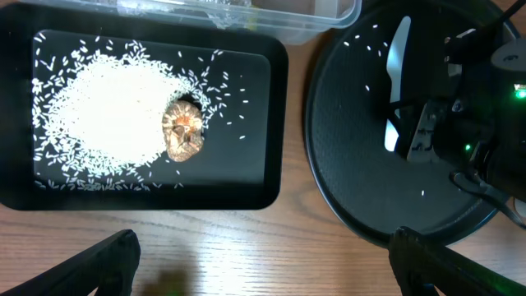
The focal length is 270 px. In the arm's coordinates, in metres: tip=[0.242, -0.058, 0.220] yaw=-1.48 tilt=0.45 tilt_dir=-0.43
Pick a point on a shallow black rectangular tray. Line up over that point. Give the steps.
Shallow black rectangular tray: pixel (231, 175)
Spot straight below the gripper: (220, 162)
Gap right in the picture ≈ 0.013 m
Gap up in the picture ≈ -0.015 m
Picture right, in the arm's axes = (cos(yaw), sin(yaw)) = (cos(-1.48), sin(-1.48)) = (0.091, -0.996)
Picture up, in the arm's axes = (-sin(yaw), cos(yaw)) = (0.996, 0.091)
Move = gap right × picture right + gap up × picture up = 0.013 × (0.091, -0.996) + (-0.015) × (0.996, 0.091) = (-0.014, -0.014) m
Target = tip + move = (0.242, -0.058) + (-0.014, -0.014) = (0.228, -0.072) m
Length of the move = √((-0.014)² + (-0.014)²) = 0.01980 m
Already lined up (within 0.02 m)? 0.01980 < 0.02, so yes
